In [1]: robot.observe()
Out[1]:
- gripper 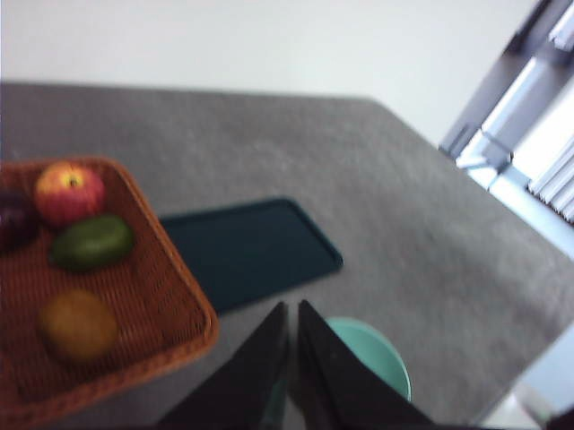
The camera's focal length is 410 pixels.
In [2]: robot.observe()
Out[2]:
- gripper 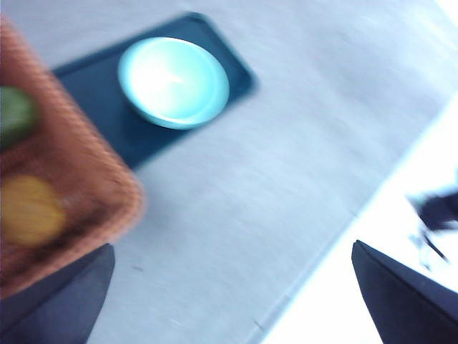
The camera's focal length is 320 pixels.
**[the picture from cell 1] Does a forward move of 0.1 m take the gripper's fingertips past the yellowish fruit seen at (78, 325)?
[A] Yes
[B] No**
[B]

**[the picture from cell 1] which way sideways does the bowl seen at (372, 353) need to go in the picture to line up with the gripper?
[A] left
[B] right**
[A]

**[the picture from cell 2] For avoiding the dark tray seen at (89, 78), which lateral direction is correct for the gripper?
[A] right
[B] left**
[A]

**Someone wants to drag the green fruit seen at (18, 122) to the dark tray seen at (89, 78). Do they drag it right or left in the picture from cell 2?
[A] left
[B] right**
[B]

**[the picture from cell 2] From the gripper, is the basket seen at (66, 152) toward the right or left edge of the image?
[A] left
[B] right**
[A]

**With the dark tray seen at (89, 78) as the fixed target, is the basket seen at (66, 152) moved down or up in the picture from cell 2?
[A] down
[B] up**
[B]

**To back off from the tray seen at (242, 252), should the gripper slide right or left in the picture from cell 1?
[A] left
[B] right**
[B]

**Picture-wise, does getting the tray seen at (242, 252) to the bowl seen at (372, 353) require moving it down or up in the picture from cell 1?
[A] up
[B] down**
[B]

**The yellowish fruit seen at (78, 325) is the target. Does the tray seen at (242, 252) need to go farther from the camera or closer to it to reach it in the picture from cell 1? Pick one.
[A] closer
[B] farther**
[A]

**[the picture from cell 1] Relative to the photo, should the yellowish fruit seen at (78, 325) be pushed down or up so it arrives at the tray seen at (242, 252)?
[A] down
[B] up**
[B]

